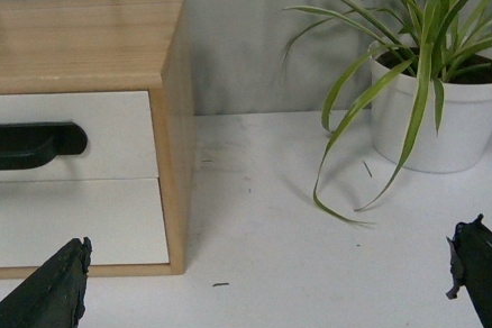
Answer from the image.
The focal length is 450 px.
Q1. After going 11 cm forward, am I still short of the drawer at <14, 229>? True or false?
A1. True.

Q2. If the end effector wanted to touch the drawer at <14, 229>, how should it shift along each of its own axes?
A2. In the gripper's frame, the offset from the fingertips to the drawer at <14, 229> is 19.2 cm to the left, 20.4 cm down and 23.4 cm forward.

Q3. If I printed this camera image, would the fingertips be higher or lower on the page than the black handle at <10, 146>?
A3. The fingertips are lower in the camera image.

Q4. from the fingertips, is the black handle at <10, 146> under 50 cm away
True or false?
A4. True.

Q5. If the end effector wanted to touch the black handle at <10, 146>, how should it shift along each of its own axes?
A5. Measured from the fingertips in the gripper's own frame, the black handle at <10, 146> lies 16.2 cm to the left, 10.2 cm down and 21.1 cm forward.

